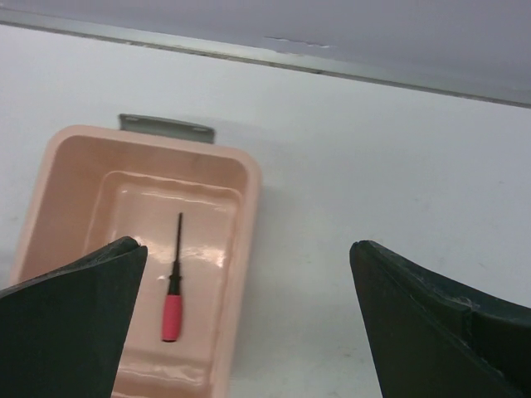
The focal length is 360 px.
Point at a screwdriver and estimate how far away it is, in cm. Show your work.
Position in the image: (173, 298)
Opposite edges: (170, 342), (179, 213)
Size in pixels = sqrt((179 - 170)^2 + (342 - 213)^2) = 129 px
Physical size: about 16.1 cm
Depth = focal length * physical size / size in pixels = 360 * 16.1 / 129 = 44.9 cm
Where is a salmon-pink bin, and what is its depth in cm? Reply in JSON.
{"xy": [122, 178], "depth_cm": 46.4}
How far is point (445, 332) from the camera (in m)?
0.076
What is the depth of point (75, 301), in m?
0.091
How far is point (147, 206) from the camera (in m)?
0.481
